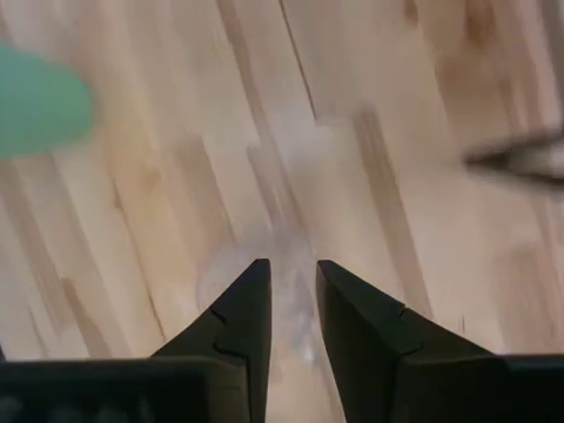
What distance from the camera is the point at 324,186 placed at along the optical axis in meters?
0.286

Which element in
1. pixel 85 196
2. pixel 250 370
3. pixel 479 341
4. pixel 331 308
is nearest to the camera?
pixel 250 370

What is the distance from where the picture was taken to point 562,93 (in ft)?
0.822

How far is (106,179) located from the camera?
12.40 inches

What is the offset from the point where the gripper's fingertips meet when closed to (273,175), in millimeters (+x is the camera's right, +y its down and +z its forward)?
(-13, -46, 182)

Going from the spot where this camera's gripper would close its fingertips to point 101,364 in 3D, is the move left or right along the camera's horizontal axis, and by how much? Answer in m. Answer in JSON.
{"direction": "left", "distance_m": 0.023}

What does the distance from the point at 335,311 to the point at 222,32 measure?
25.0cm

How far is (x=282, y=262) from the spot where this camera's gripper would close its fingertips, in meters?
0.194

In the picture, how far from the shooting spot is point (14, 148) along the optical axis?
0.232 m

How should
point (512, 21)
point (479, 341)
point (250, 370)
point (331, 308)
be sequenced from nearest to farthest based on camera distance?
point (250, 370), point (331, 308), point (512, 21), point (479, 341)

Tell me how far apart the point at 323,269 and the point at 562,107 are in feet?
0.790

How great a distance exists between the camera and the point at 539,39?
0.811 feet

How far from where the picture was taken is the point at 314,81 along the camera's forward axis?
274 millimetres

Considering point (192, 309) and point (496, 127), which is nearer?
point (496, 127)

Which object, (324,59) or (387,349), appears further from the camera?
(324,59)

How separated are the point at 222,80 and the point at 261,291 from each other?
0.236 meters

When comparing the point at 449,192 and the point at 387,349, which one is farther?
the point at 449,192

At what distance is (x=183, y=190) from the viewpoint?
306mm

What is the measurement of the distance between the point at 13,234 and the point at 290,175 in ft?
0.865

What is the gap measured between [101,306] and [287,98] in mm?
245

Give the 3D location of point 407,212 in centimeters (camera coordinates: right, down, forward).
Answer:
(9.0, 0.0, 27.9)

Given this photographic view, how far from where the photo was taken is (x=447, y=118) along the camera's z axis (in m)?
0.265

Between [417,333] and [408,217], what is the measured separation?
223mm

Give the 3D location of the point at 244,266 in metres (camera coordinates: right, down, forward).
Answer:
(-0.030, 0.044, 0.309)

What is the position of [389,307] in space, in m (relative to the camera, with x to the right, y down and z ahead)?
(0.022, 0.019, 0.078)

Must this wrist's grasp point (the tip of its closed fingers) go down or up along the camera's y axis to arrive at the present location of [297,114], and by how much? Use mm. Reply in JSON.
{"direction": "up", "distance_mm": 89}

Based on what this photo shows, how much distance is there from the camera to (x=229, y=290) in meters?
0.083
